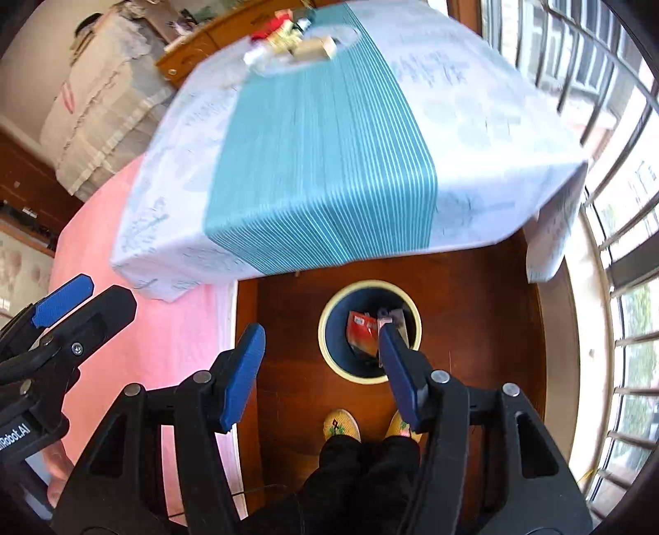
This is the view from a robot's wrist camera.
Q1. What's the depth to the spot at pixel 363,126?
A1. 228 mm

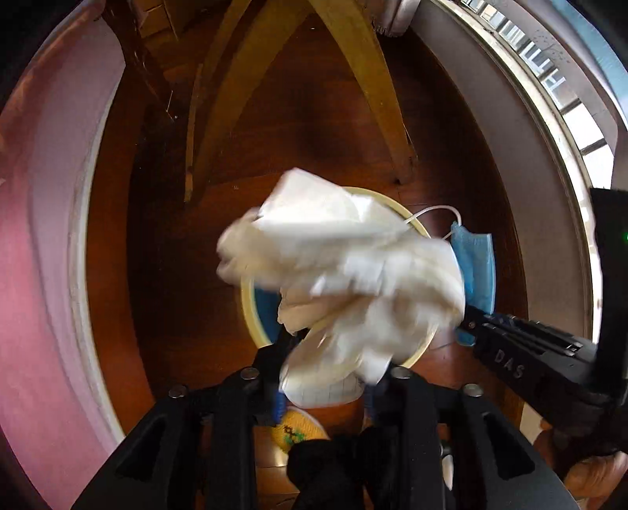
Q2. What's the depth to the spot at pixel 437,91?
A2. 606 mm

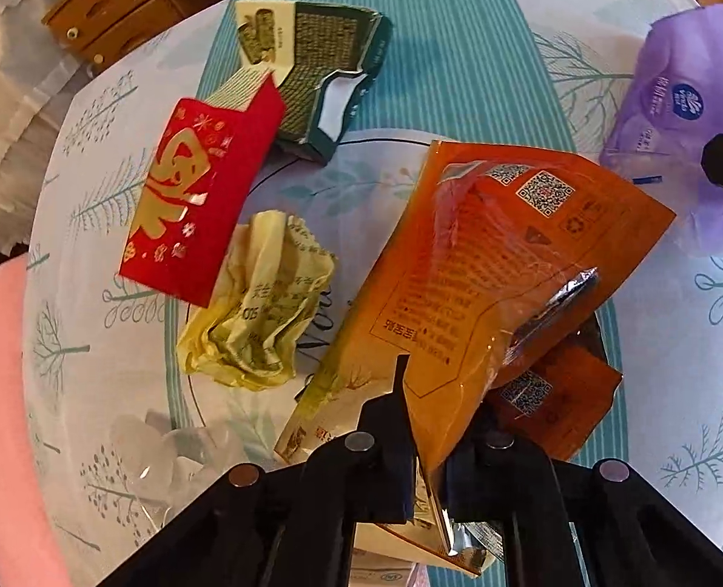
Q3. What's the depth to the spot at pixel 278,347?
A3. 140 mm

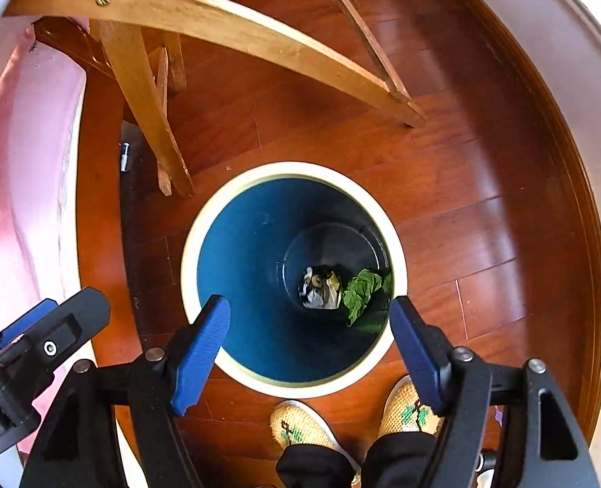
Q4. What's the depth to the spot at pixel 305,290?
A4. 479 mm

